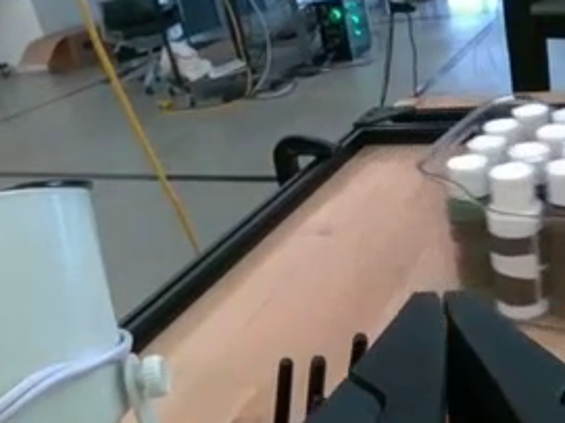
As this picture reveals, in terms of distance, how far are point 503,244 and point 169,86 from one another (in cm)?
469.9

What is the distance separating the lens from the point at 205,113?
449.2 cm

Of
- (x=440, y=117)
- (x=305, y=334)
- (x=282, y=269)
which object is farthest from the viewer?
(x=440, y=117)

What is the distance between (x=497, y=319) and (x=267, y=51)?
4.778 meters

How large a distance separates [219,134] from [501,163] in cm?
359.4

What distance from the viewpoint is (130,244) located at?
2804 mm

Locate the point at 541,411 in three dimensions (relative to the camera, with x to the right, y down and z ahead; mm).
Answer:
(26, 20, 65)

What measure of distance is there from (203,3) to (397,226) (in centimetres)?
465.6

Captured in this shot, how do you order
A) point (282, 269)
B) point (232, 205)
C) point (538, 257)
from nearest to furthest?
1. point (538, 257)
2. point (282, 269)
3. point (232, 205)

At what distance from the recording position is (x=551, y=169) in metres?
0.384

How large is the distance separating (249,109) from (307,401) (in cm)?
398.7

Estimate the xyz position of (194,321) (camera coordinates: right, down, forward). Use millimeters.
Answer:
(-65, 84, 531)

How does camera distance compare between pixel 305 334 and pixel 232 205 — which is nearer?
pixel 305 334

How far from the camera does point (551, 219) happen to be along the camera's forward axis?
0.383 metres

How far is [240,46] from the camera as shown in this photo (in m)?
4.751

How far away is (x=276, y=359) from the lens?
45.9 centimetres

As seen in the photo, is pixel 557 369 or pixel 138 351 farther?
pixel 138 351

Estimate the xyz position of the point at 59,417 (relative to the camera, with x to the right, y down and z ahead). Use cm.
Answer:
(-7.5, 7.0, 24.3)

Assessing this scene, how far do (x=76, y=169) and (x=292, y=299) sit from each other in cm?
331.6

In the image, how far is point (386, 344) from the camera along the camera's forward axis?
8.4cm

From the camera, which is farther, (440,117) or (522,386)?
(440,117)

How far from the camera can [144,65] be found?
5.308m

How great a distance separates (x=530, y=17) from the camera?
3.569ft
